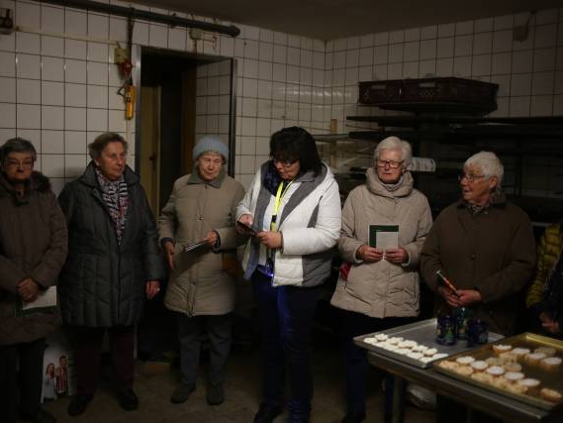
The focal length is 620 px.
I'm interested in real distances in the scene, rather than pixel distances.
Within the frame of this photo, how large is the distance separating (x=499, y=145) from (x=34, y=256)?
2.72 metres

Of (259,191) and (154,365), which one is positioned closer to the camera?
(259,191)

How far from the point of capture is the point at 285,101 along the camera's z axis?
4.72 metres

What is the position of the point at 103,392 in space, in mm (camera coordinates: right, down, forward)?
(-988, 1005, 3444)

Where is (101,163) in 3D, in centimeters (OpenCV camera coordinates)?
(-88, -23, 303)

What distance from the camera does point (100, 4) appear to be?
3.60 m

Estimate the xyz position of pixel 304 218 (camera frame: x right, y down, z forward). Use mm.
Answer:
(102, 31, 2765)

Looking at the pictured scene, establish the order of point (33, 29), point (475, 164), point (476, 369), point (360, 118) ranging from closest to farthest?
point (476, 369)
point (475, 164)
point (33, 29)
point (360, 118)

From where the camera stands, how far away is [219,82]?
14.5 ft

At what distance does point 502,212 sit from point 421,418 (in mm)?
1244

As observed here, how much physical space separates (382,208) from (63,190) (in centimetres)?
157

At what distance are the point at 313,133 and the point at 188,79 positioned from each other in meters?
1.05

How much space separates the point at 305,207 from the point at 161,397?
144 cm

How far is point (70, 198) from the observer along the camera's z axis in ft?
9.93

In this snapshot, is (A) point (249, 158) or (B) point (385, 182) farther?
(A) point (249, 158)

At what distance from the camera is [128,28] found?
3807 mm

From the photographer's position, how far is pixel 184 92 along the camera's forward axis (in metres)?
4.76

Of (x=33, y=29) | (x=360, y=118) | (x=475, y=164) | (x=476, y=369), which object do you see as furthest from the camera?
(x=360, y=118)

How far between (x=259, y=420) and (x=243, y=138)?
2.15 metres

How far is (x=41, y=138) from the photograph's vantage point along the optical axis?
3544 millimetres

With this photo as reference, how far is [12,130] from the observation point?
3.45 metres

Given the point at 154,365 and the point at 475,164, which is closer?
the point at 475,164

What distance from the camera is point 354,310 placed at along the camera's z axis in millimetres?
2833
